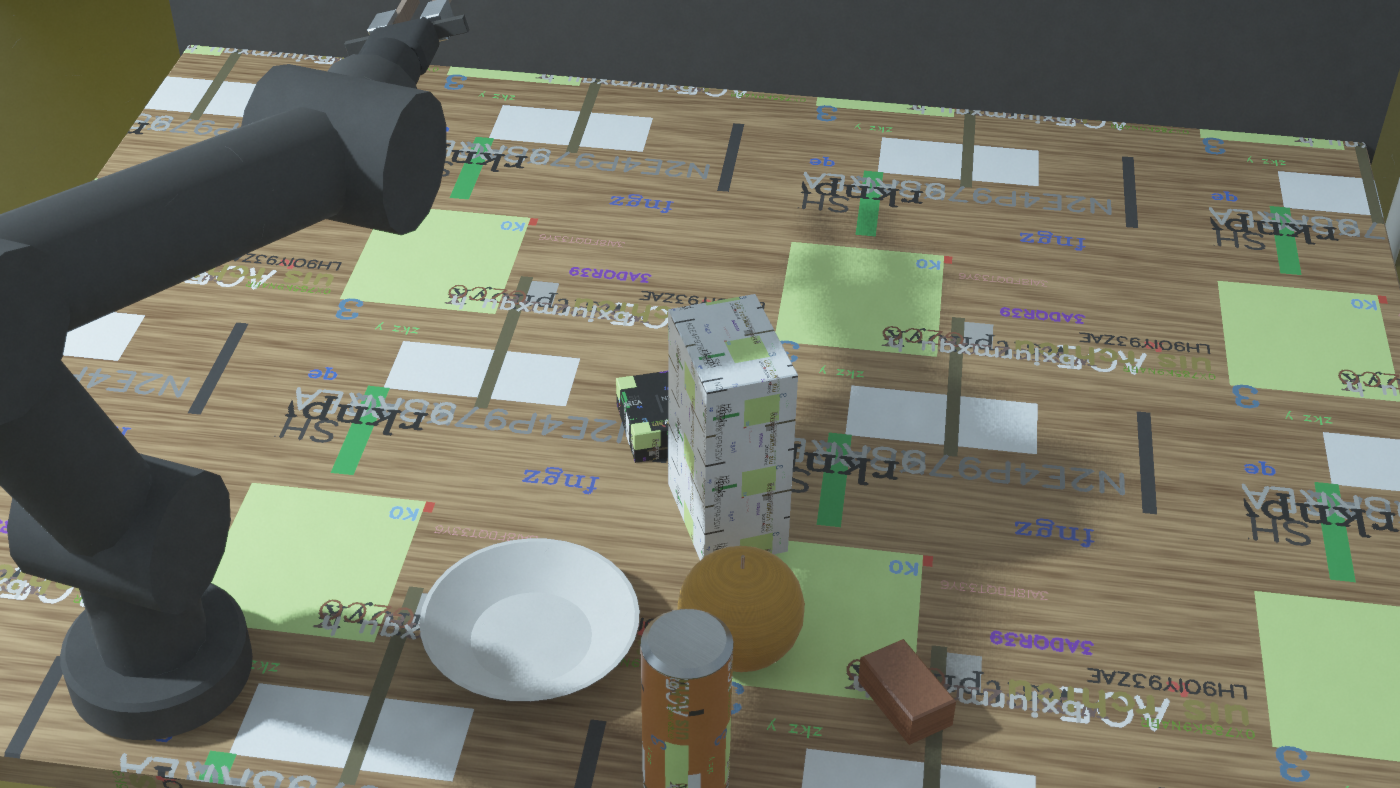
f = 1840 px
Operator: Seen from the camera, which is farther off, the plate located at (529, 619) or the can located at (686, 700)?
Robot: The plate.
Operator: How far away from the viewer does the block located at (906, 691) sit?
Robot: 116cm.
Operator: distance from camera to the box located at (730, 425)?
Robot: 119cm.
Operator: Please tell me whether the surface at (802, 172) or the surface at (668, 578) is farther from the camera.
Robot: The surface at (802, 172).
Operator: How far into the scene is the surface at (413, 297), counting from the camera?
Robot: 151cm.
